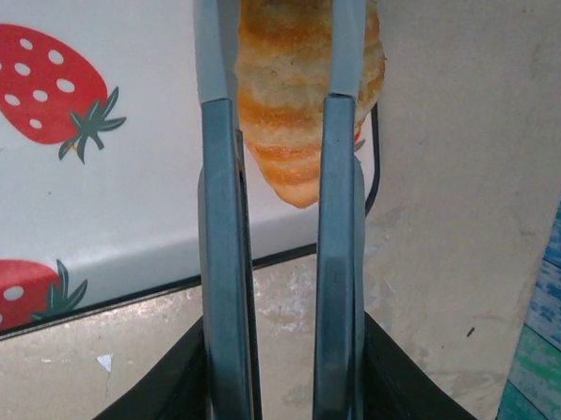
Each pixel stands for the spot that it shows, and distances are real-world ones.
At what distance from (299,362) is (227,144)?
9.21 inches

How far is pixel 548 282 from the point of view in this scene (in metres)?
0.373

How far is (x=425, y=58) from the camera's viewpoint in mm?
215

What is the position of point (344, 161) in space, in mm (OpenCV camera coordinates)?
(13, -10, 78)

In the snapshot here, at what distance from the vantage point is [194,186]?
20.2cm

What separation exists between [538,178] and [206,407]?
29.3 centimetres

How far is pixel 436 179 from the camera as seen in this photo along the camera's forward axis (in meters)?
0.249

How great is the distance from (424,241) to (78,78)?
23.5cm

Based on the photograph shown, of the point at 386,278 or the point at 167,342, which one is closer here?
the point at 167,342

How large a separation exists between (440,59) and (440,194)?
89mm

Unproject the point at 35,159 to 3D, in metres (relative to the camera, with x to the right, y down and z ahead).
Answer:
(-0.119, -0.025, 0.176)

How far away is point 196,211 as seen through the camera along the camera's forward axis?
0.681ft

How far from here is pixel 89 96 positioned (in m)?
0.173

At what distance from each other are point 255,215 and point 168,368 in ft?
0.508

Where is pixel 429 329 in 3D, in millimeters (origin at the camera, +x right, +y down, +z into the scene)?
(121, 97, 299)

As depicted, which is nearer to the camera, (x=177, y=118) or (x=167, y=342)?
(x=177, y=118)

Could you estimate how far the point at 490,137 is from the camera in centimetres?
24.8

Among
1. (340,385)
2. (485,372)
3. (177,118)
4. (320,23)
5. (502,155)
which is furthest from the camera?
(485,372)

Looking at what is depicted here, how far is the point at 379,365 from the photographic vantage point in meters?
0.067

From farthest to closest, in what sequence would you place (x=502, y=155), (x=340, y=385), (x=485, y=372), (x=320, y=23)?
(x=485, y=372)
(x=502, y=155)
(x=320, y=23)
(x=340, y=385)

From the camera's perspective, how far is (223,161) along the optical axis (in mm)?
77

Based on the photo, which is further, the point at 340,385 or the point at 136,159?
the point at 136,159

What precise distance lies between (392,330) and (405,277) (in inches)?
1.85
